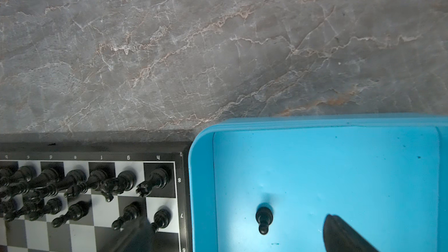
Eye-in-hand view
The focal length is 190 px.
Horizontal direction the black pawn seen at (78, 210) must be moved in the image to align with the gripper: right.
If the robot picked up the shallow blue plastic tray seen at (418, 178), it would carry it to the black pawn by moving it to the left in the frame.
